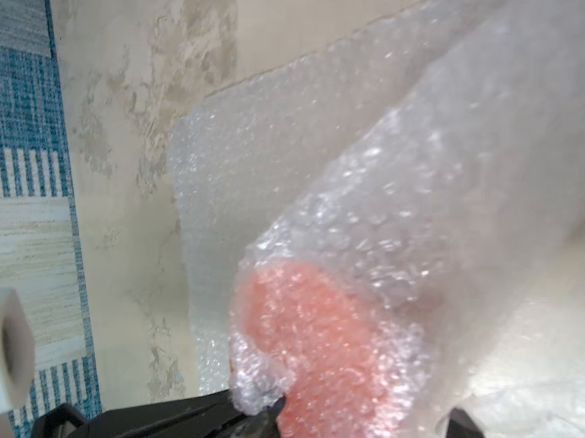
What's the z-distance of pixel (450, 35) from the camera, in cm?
approximately 16.0 cm
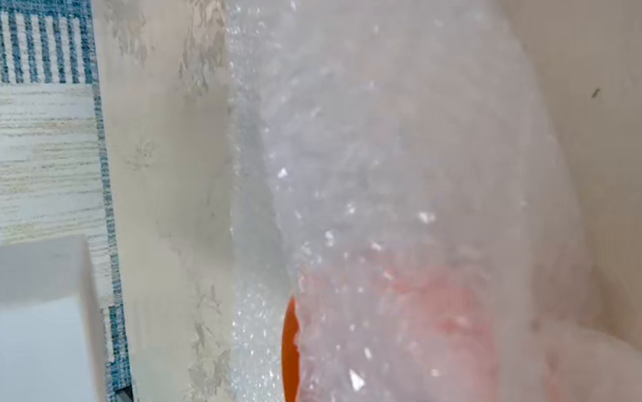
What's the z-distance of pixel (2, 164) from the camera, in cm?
approximately 59.7 cm
